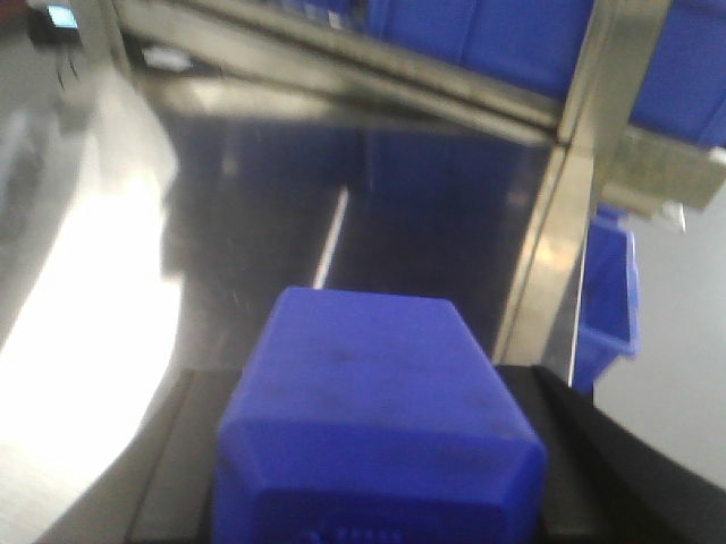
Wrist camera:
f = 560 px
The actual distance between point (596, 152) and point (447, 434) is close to 588mm.
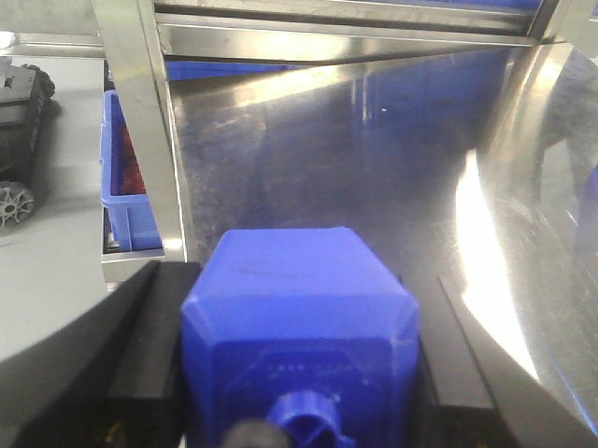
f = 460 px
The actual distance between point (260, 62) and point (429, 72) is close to 228mm.
